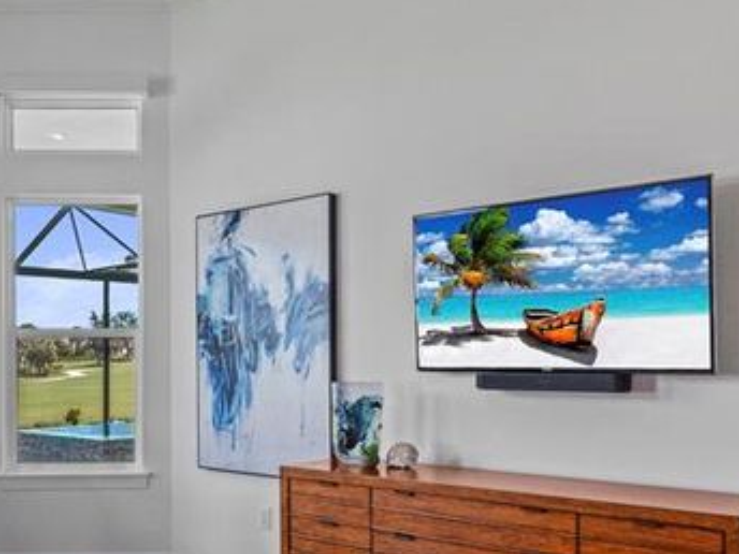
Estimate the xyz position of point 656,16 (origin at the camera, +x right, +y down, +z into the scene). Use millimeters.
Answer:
(984, -908, 3409)

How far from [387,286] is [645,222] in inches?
46.2

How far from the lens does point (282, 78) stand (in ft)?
14.7

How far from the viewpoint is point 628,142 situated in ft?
11.2

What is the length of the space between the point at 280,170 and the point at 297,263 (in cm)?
50

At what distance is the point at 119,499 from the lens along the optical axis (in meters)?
4.68

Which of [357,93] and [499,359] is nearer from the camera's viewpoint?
[499,359]

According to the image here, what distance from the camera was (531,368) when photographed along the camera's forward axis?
11.3 feet

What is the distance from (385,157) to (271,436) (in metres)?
1.46

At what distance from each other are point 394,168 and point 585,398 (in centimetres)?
133

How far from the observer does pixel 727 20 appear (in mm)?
3258

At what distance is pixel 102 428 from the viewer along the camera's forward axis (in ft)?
15.7

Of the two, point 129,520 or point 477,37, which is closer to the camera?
point 477,37

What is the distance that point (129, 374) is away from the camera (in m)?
4.85

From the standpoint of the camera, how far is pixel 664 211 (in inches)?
126

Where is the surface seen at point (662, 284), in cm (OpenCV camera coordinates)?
(97, 4, 317)

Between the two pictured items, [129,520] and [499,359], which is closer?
[499,359]

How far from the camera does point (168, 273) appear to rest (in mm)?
4872

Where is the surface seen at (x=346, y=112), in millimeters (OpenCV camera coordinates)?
(-133, -755, 4215)

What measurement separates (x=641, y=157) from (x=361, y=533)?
1720mm

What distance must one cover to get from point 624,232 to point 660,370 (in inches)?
19.6
